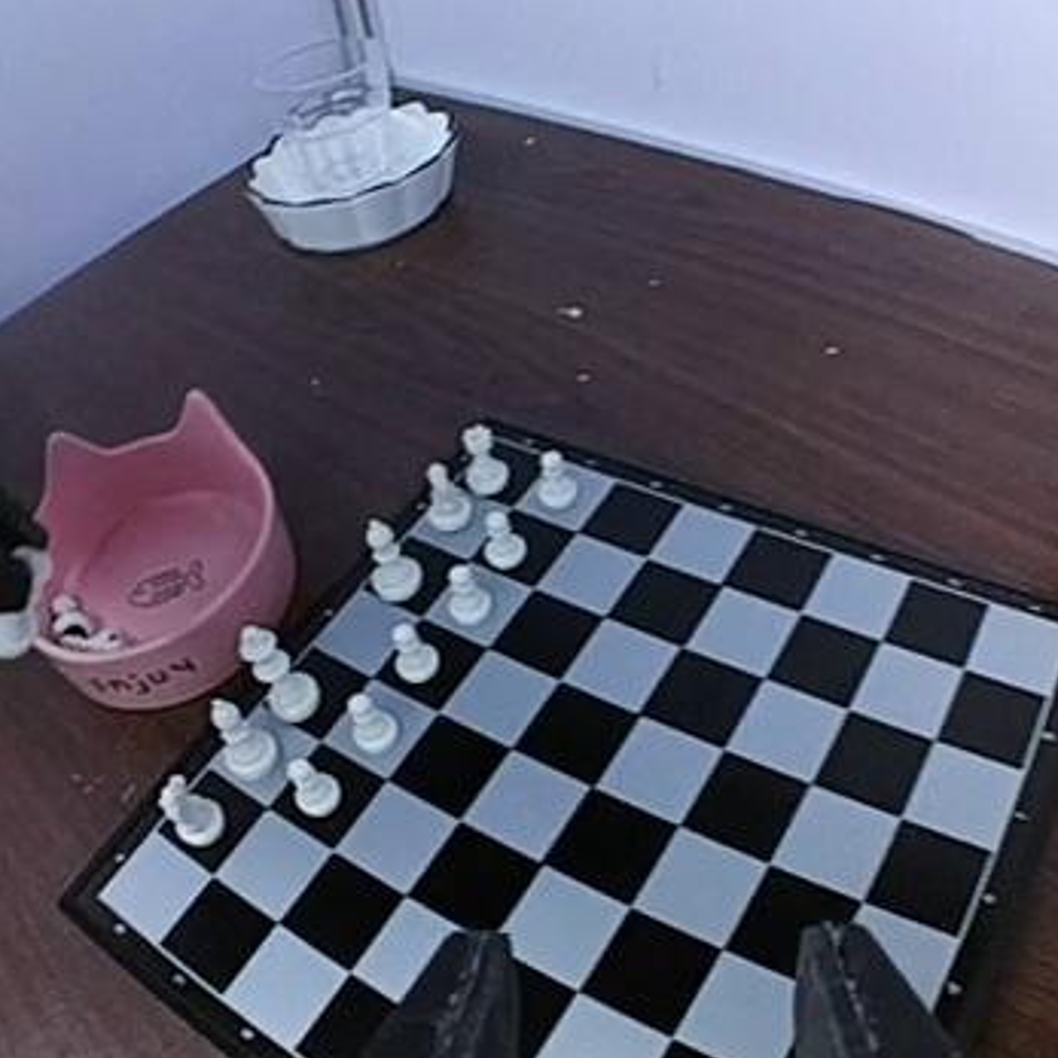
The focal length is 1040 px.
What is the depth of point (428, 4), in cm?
78.8
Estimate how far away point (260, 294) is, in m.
0.602
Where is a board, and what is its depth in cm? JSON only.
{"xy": [730, 724], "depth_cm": 34.0}
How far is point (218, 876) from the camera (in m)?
0.308
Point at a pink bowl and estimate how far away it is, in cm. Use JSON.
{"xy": [169, 532], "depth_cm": 44.1}
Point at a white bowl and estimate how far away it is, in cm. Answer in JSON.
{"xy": [330, 227], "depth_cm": 60.5}
